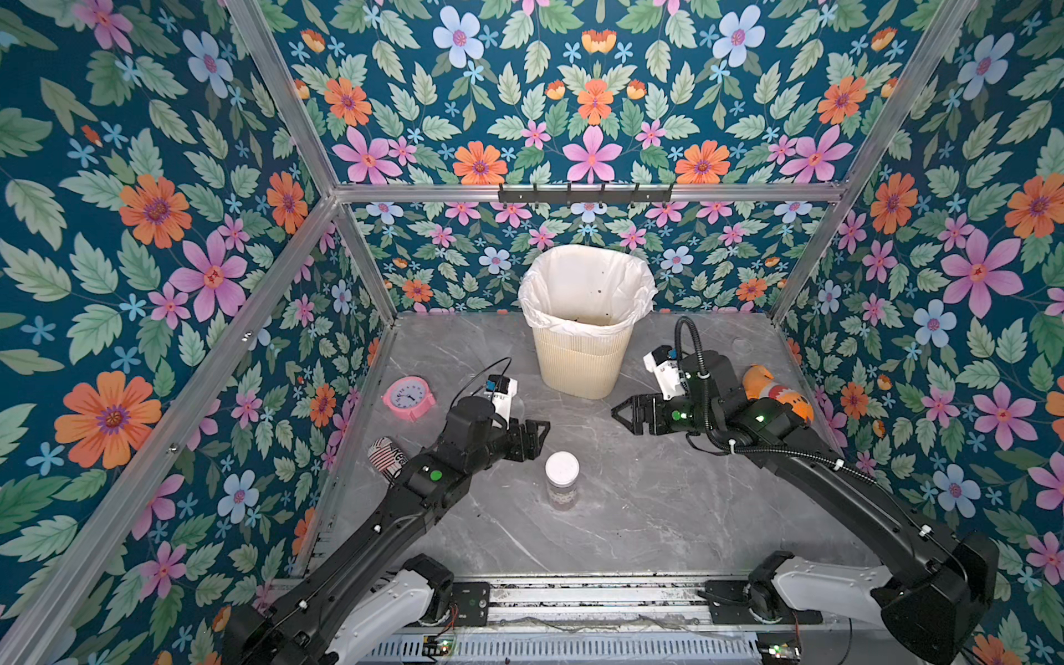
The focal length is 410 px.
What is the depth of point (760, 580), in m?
0.659
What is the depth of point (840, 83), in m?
0.792
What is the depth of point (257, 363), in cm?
75.5
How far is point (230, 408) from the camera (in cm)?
69.6
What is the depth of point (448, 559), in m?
0.808
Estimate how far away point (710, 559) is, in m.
0.807
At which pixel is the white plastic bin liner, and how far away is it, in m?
(584, 290), 0.993 m
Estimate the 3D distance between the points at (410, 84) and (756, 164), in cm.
74.7
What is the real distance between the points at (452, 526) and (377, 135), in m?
0.836
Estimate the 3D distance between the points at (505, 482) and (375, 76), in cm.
85.5
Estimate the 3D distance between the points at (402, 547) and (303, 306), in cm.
63.2
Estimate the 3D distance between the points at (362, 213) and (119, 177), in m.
0.498
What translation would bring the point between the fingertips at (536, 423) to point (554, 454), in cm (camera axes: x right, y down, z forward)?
3.4, 5.7, -0.7
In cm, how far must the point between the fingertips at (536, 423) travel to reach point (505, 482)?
21.4
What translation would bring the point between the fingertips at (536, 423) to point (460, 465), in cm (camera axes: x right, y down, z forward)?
-9.6, 2.4, -19.8
